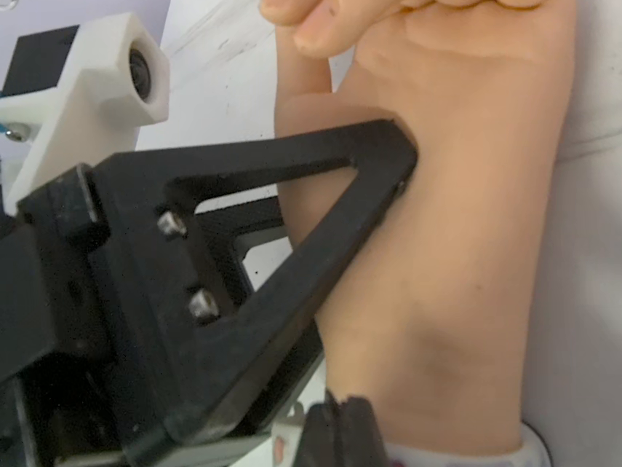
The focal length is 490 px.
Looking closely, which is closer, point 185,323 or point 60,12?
point 185,323

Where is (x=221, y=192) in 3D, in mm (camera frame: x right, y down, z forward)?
(-24, -11, 132)

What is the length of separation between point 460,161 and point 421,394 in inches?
1.98

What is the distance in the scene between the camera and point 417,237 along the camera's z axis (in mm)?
118

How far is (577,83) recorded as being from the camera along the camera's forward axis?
11.6 cm

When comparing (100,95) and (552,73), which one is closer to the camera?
(552,73)

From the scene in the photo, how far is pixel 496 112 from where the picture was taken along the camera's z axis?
112 mm

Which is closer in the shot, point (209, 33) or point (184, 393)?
point (184, 393)

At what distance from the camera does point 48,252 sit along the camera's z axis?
0.107 m

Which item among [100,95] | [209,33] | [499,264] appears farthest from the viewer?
[209,33]

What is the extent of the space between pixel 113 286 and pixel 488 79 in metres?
0.098

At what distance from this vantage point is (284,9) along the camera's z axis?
0.354 ft

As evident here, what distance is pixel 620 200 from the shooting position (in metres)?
0.109

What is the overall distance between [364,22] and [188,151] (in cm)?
5.5

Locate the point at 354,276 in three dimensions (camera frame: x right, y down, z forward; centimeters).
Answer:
(1.1, 0.9, 12.5)

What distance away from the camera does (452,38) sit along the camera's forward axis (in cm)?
12.0

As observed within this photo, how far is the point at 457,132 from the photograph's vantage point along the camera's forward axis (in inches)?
4.61

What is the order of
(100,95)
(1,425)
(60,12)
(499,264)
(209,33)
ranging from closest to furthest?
(1,425)
(499,264)
(100,95)
(209,33)
(60,12)

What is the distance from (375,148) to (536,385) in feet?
0.224

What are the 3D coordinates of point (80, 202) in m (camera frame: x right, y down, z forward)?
(-0.052, -0.007, 0.115)

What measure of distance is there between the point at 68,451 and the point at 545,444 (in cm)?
10.4

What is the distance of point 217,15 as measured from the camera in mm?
335

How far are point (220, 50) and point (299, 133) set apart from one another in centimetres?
20.6
